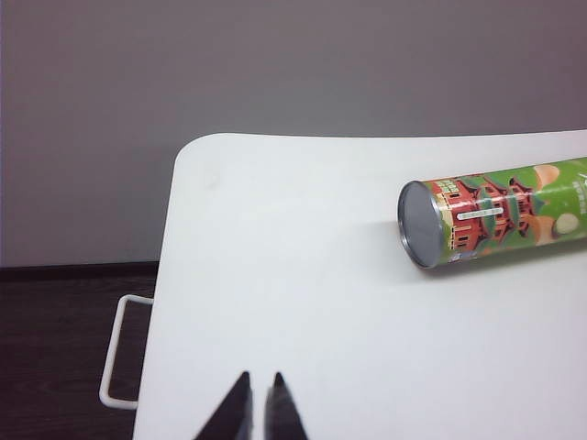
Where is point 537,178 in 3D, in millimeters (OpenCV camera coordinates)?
(172, -31, 306)

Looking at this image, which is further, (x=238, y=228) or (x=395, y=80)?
(x=395, y=80)

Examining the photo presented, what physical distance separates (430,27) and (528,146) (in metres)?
0.372

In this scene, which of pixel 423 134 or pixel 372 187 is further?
pixel 423 134

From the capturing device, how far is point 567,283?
32.7 centimetres

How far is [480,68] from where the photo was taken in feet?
2.581

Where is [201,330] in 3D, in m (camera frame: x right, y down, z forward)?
(-0.070, 0.076, 0.290)

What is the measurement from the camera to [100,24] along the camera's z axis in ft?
2.221

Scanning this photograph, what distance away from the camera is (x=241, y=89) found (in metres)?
0.779

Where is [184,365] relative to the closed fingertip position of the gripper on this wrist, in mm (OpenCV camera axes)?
(-67, 56, 178)

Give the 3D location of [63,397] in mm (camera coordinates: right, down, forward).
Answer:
(-539, 400, 948)

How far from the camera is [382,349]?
11.16 inches

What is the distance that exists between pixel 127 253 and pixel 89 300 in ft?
0.546

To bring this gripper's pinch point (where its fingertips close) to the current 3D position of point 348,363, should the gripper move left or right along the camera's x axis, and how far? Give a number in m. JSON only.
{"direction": "right", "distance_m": 0.041}

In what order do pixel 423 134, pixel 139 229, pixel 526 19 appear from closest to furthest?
1. pixel 526 19
2. pixel 423 134
3. pixel 139 229

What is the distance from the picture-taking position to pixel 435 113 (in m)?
0.852

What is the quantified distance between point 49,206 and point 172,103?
411 millimetres

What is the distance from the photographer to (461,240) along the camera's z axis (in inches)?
11.38

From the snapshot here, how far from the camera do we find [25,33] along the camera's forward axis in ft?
2.218

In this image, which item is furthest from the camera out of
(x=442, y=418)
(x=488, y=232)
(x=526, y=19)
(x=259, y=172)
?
(x=526, y=19)

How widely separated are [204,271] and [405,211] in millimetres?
168

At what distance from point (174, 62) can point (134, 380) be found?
69.1 centimetres

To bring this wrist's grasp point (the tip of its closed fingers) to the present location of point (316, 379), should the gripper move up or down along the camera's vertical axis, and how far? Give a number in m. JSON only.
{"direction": "down", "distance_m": 0.064}

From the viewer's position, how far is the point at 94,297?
1.111 m

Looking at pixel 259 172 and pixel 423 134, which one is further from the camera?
pixel 423 134

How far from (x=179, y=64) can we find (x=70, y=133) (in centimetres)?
27.0

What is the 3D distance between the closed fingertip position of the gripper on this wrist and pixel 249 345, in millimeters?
196
